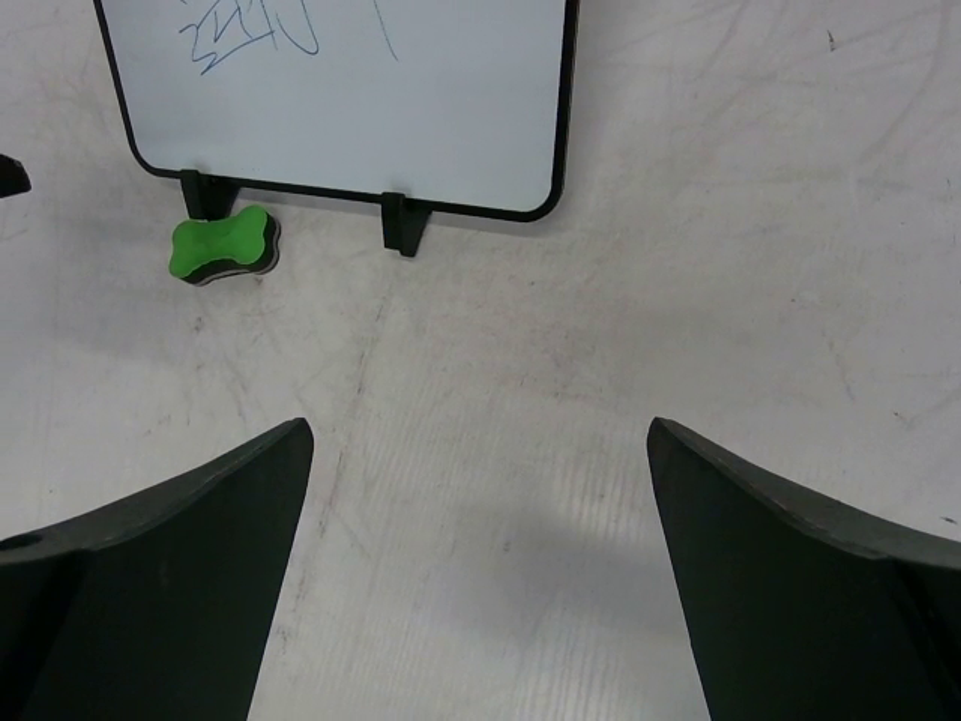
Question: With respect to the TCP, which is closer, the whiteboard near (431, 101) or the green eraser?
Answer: The whiteboard.

